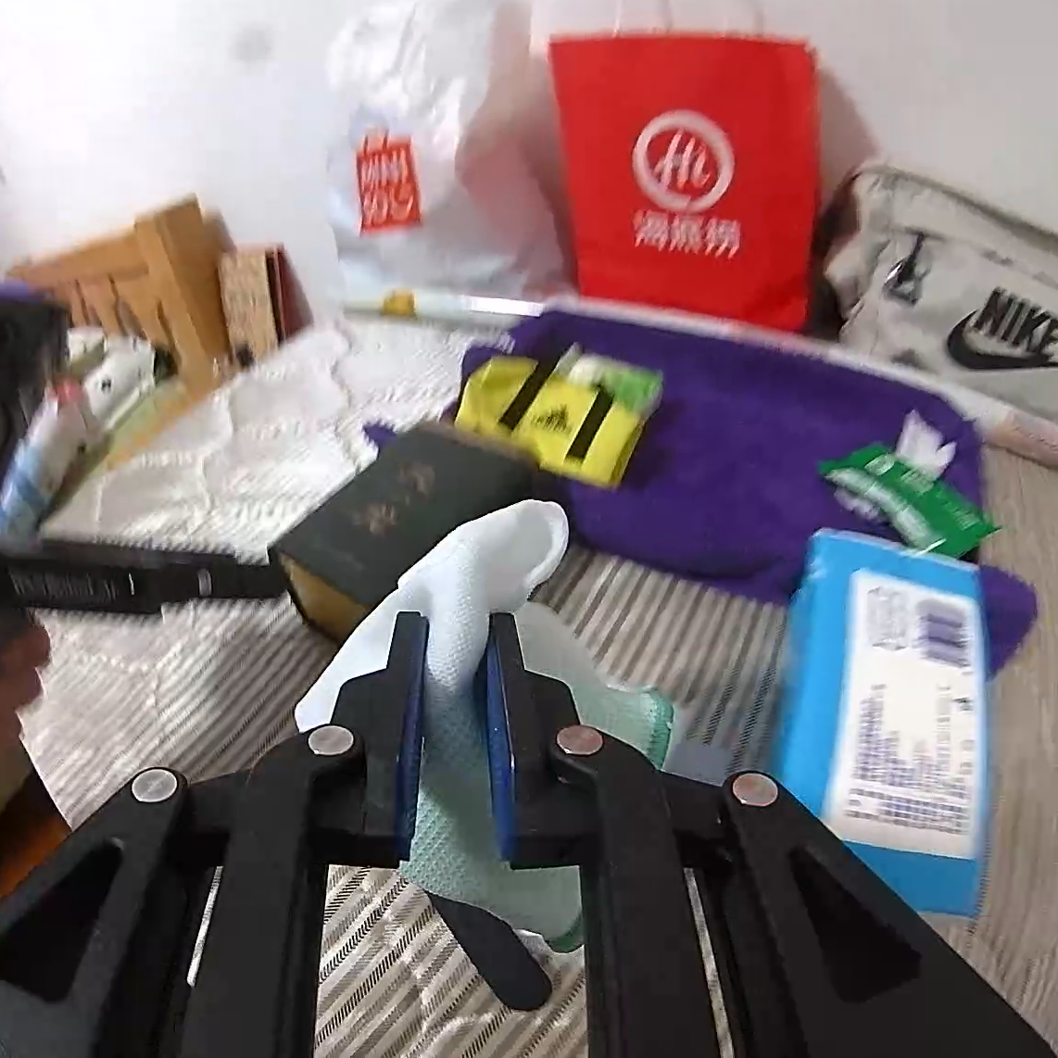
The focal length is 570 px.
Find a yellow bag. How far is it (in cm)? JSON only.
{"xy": [579, 433], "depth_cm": 33.3}
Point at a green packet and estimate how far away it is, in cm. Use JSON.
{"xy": [934, 516], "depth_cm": 21.9}
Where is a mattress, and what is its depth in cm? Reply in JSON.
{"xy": [234, 654], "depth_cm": 28.4}
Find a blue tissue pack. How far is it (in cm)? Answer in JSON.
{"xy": [883, 721], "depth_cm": 13.9}
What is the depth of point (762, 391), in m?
0.376
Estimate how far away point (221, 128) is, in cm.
76.0
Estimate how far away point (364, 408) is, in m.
0.461
